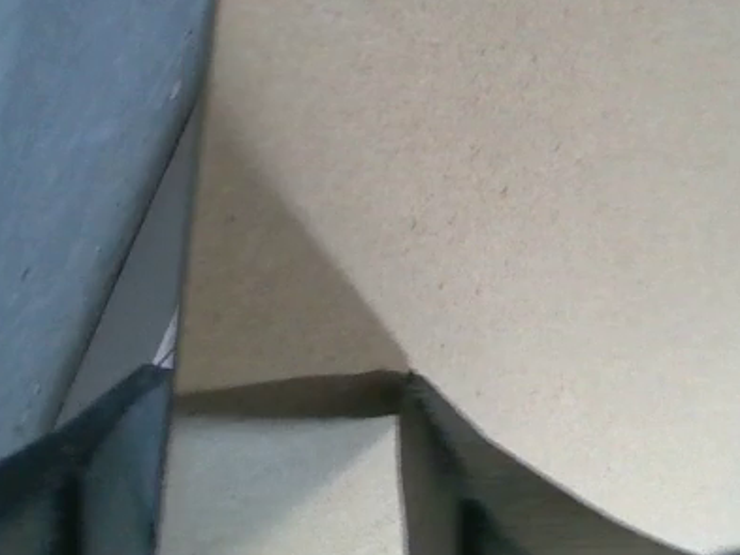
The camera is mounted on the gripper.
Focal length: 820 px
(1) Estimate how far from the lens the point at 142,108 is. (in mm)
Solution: ~185 mm
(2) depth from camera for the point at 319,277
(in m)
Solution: ~0.123 m
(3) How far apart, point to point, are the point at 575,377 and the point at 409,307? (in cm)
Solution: ~4.3 cm
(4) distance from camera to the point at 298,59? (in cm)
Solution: ~10.8 cm
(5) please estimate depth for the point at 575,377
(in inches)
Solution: ~6.1 in
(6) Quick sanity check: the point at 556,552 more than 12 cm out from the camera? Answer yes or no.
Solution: no
